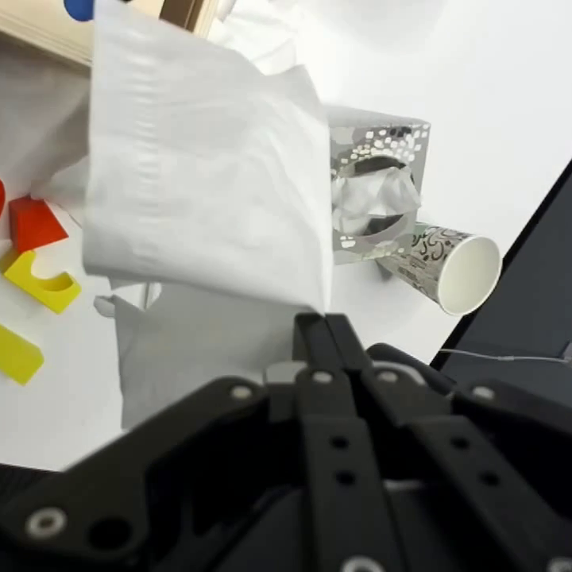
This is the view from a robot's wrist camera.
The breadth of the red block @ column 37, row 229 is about 3.3 centimetres.
